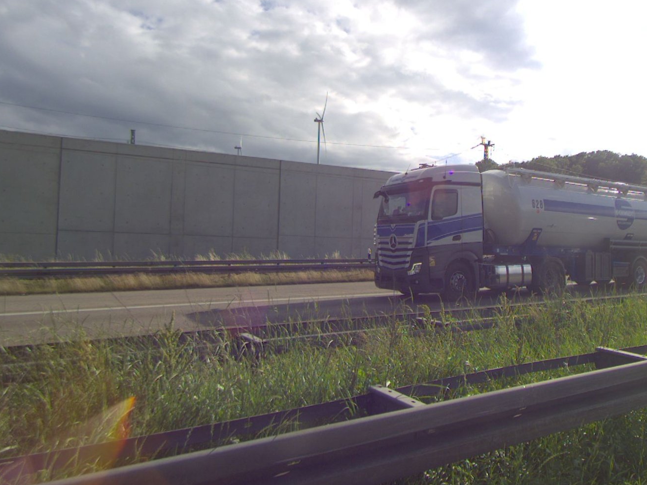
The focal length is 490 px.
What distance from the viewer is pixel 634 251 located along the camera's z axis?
18.0m

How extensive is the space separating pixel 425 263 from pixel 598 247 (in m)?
7.25

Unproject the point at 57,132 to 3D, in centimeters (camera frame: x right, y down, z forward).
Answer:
(-1132, -452, 2162)

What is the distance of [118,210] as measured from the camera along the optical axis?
74.4 feet

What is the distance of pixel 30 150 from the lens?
21161 mm

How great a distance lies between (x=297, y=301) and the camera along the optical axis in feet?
40.2

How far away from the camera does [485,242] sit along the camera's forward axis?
535 inches

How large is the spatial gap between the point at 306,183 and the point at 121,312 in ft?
57.7

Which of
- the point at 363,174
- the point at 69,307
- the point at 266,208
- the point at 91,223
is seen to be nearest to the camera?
the point at 69,307

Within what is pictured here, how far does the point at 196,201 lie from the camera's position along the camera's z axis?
24.2 meters

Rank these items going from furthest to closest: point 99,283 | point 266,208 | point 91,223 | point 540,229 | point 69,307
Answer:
point 266,208
point 91,223
point 99,283
point 540,229
point 69,307

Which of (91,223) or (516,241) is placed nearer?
(516,241)

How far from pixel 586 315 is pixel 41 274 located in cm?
1616

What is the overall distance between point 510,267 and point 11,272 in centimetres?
1525

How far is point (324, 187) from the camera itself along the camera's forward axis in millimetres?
27420

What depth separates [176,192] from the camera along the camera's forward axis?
2382cm

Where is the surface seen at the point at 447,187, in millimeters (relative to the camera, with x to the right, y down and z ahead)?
(3626, -1543, 13939)

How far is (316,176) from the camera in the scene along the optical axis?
1068 inches

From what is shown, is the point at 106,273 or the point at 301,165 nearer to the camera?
the point at 106,273

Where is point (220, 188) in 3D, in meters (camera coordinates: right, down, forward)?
(-5.14, -2.62, 24.73)

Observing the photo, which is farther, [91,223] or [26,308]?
[91,223]

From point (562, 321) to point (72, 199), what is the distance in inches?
843

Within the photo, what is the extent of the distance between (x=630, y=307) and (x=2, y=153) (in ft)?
75.3
